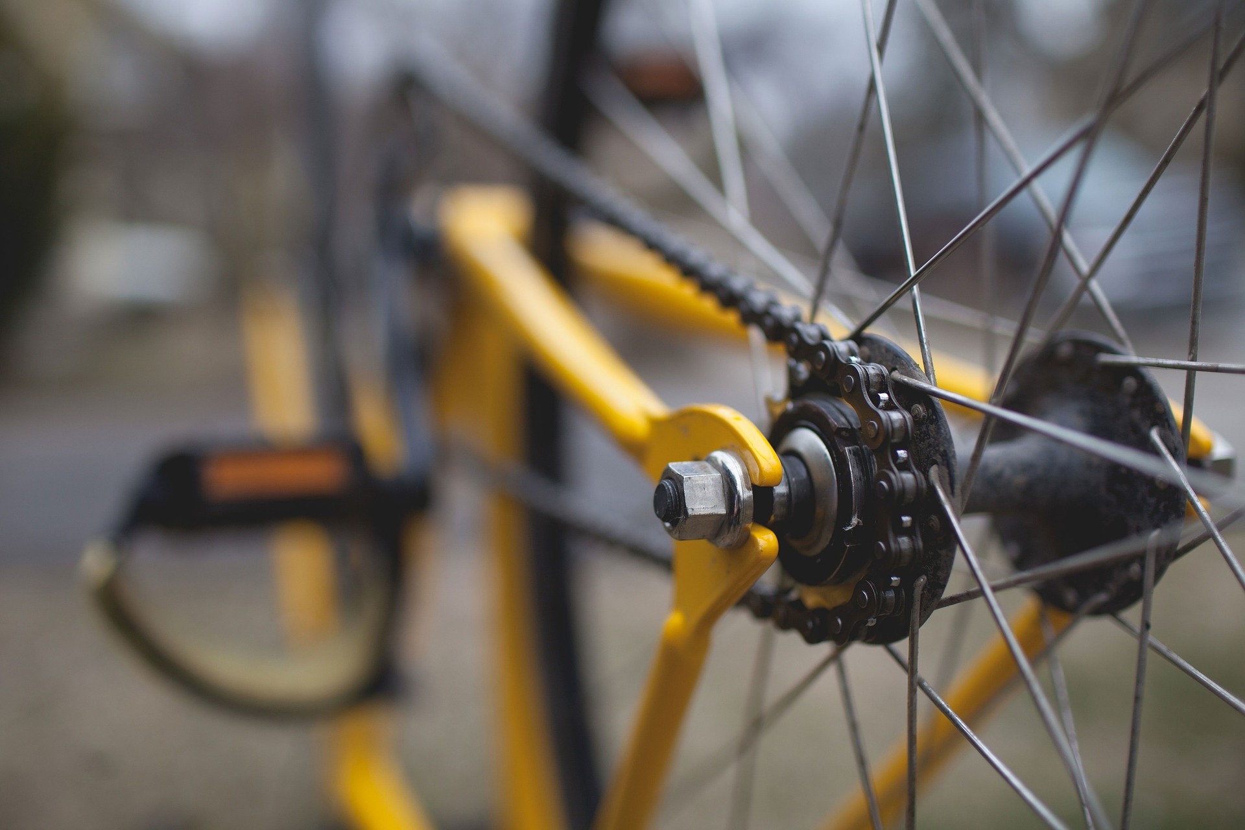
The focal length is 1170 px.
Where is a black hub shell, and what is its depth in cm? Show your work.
Location: (1074, 479)
Opposite edges: (1074, 332), (1092, 611)
Size in pixels = √((1092 − 1074)² + (611 − 332)²) = 280 px
True size ≈ 6.0 cm
Depth = focal length × true size / size in pixels = 1170 × 6.0 / 280 = 25.1 cm
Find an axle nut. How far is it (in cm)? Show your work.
Location: (706, 499)
Opposite edges: (653, 497), (751, 503)
Size in pixels = √((751 − 653)² + (503 − 497)²) = 98 px
True size ≈ 2.0 cm
Depth = focal length × true size / size in pixels = 1170 × 2.0 / 98 = 23.9 cm
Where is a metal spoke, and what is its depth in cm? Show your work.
Location: (1085, 442)
Opposite edges: (890, 375), (1236, 494)
Size in pixels = √((1236 − 890)² + (494 − 375)²) = 366 px
True size ≈ 6.4 cm
Depth = focal length × true size / size in pixels = 1170 × 6.4 / 366 = 20.5 cm
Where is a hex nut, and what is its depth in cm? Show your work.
Location: (698, 499)
Opposite edges: (695, 462), (700, 537)
Size in pixels = √((700 − 695)² + (537 − 462)²) = 75 px
True size ≈ 1.5 cm
Depth = focal length × true size / size in pixels = 1170 × 1.5 / 75 = 23.4 cm
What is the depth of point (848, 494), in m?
0.23
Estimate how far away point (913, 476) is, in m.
0.23
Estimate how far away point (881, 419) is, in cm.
22.5
